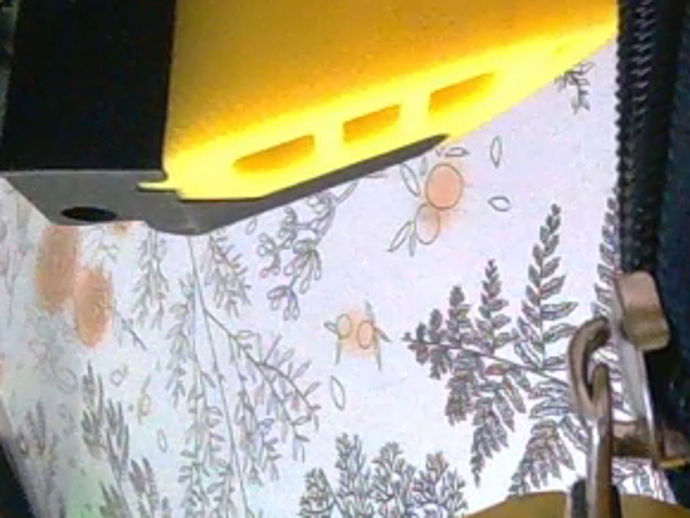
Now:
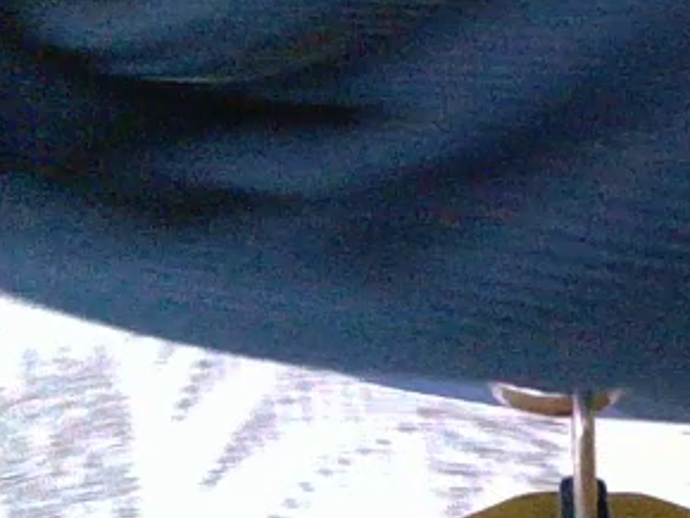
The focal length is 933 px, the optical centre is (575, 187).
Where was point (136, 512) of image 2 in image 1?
out of view
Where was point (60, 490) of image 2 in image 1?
out of view
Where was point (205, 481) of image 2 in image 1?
out of view
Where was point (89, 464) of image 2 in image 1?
out of view
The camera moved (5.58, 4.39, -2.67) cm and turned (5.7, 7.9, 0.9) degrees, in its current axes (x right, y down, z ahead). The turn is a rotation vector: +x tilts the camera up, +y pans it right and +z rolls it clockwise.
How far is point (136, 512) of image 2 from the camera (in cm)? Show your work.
Same point in image 1: out of view, so can't triangulate
Estimated depth ≈ 20.1 cm
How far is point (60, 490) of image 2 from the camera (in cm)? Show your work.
Same point in image 1: out of view, so can't triangulate
Estimated depth ≈ 21.8 cm
